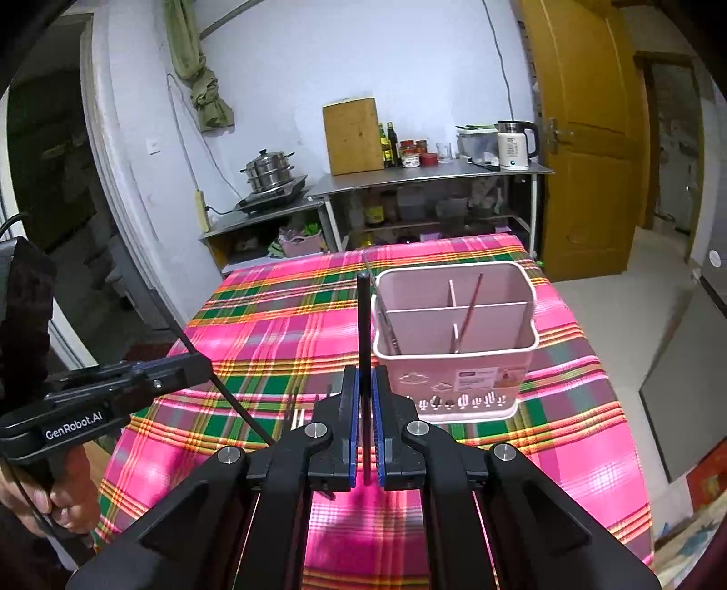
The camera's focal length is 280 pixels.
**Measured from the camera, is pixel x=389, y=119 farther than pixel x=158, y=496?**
Yes.

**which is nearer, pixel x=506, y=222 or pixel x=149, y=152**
pixel x=149, y=152

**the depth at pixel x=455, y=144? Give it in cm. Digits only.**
138

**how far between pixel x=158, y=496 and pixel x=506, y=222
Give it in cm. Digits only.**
180

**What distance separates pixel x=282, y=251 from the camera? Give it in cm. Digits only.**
143

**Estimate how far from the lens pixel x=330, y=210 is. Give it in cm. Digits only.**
127

